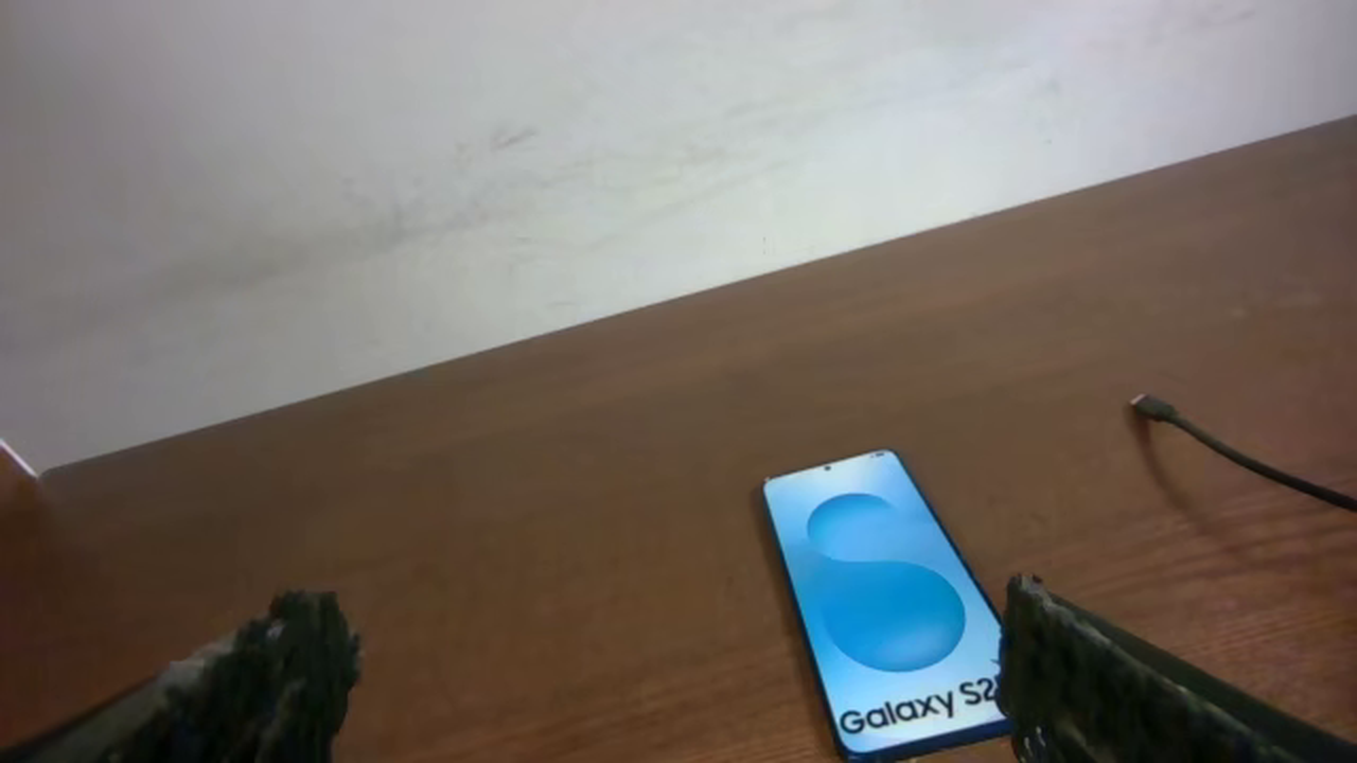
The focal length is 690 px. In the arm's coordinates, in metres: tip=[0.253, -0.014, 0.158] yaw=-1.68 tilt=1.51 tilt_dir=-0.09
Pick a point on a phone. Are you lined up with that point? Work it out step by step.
Phone: at (893, 605)
Going straight down, the gripper lands: below the image
Error right in the image: about 0.054 m
Error up in the image: about 0.138 m
Image right, in the arm's axes = (cos(yaw), sin(yaw)) = (cos(-1.68), sin(-1.68)) = (-0.109, -0.994)
Image up, in the arm's axes = (-sin(yaw), cos(yaw)) = (0.994, -0.109)
Move = error right * image right + error up * image up = 0.054 * (-0.109, -0.994) + 0.138 * (0.994, -0.109) = (0.131, -0.069) m
Goal = tip + move = (0.253, -0.014) + (0.131, -0.069) = (0.384, -0.083) m
Length of the move = sqrt(0.131^2 + (-0.069)^2) = 0.148 m
Lined up (within 0.02 m)? 0.148 >= 0.02, so no
